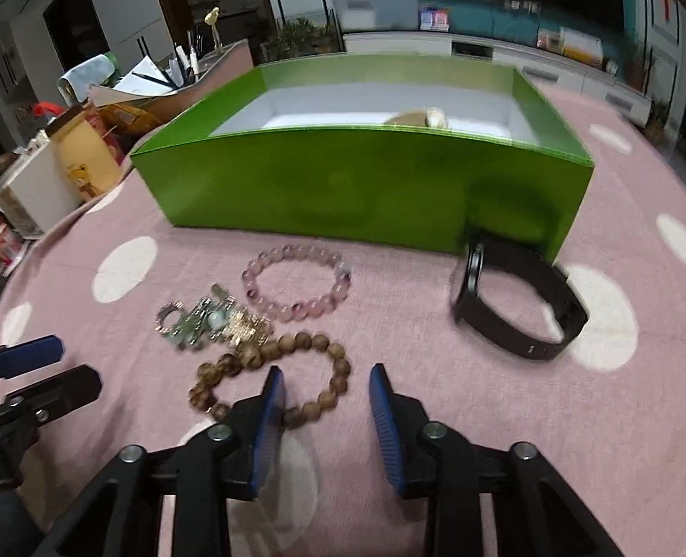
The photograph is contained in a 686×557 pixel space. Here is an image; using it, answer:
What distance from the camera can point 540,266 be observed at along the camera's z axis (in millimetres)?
134

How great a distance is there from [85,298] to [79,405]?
0.455ft

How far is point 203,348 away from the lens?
14.8 cm

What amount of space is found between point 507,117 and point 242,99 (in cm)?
27.4

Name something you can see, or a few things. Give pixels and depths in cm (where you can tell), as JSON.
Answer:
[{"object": "green box", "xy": [357, 186], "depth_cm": 14.6}, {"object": "brown bracelet", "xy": [339, 384]}]

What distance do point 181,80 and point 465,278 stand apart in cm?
51.9

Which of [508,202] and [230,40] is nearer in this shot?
[508,202]

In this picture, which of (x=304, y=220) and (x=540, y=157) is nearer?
(x=540, y=157)

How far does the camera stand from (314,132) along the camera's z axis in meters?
0.126

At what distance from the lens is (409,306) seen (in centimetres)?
14.9

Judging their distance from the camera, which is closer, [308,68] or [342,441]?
[342,441]

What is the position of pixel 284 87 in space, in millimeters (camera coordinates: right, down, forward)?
(-64, -220, 297)

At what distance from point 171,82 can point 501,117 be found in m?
0.456

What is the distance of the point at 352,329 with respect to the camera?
0.145 m

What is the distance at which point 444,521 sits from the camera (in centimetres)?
4.5

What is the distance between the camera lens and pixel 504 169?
11.2 cm

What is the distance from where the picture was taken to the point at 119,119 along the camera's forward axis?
0.335 m

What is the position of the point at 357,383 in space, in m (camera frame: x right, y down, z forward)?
(0.007, 0.045, 0.128)
